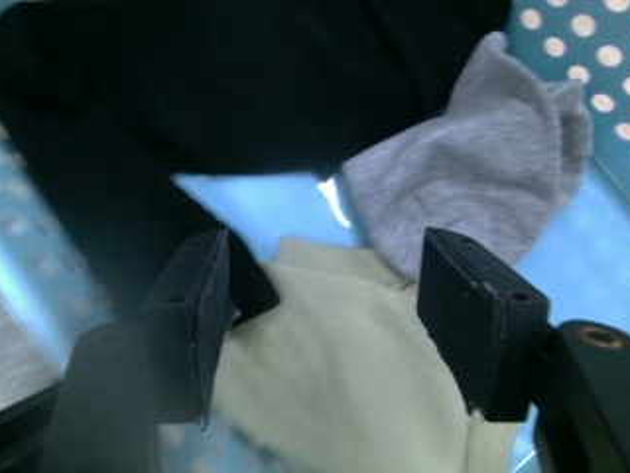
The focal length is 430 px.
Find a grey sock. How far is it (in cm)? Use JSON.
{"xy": [477, 172], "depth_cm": 17.1}
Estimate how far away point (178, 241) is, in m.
0.172
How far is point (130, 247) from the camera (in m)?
0.160
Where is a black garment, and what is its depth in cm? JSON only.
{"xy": [146, 89], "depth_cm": 18.6}
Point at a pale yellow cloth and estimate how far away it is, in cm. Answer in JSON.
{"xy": [335, 385], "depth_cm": 17.7}
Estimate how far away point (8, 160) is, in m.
0.147
